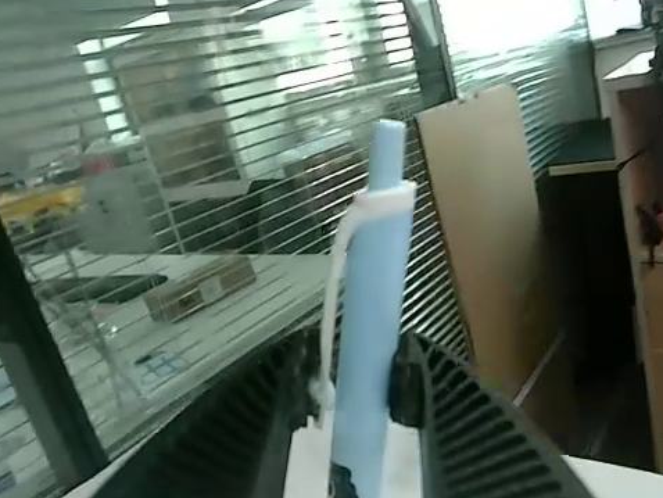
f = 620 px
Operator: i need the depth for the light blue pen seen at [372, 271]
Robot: 0.124 m
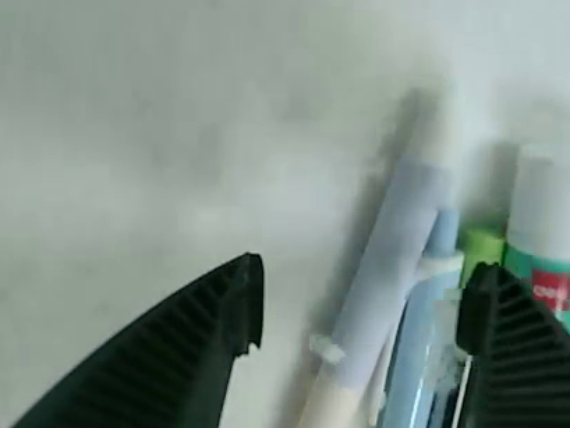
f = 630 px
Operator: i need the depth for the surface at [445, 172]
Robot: 0.198 m
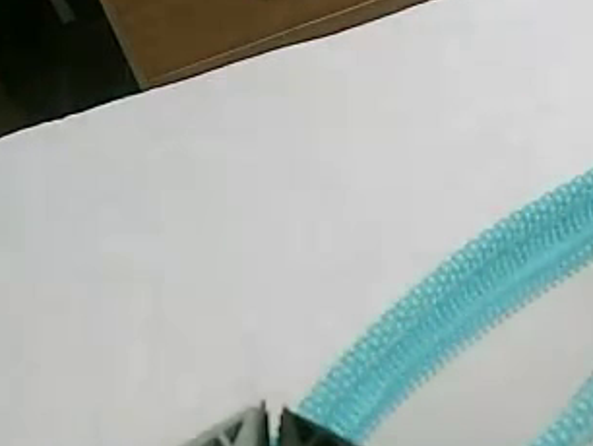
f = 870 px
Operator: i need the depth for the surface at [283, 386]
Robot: 0.456 m
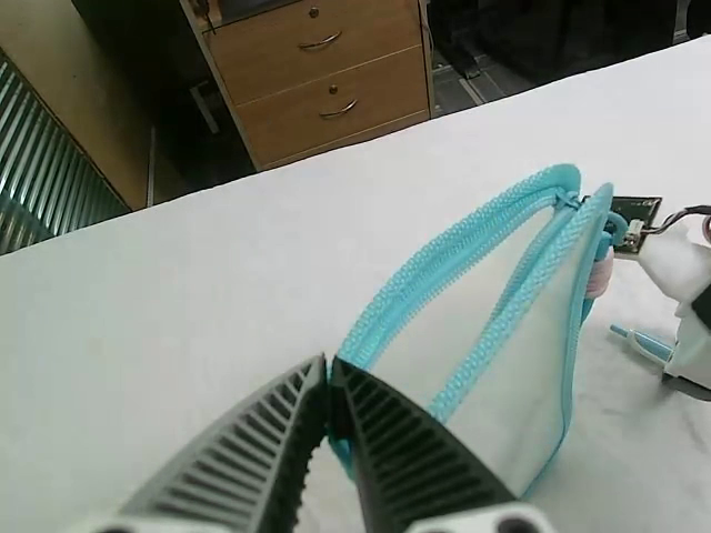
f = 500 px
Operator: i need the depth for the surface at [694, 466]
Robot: 0.325 m
